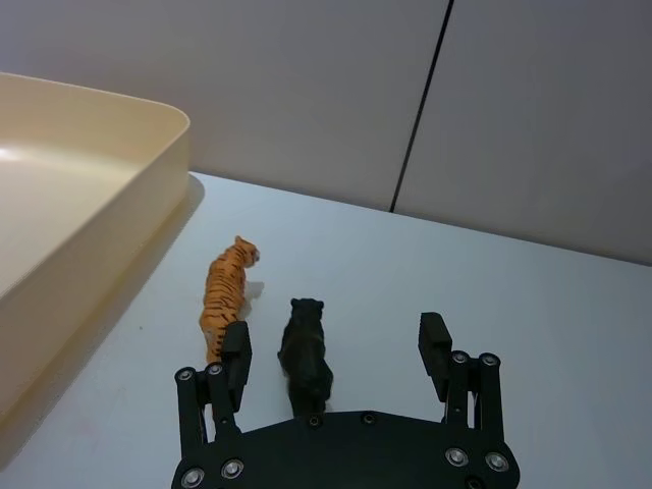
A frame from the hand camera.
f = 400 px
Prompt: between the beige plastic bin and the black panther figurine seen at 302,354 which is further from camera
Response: the beige plastic bin

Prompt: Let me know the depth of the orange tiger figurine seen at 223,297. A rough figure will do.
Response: 245mm

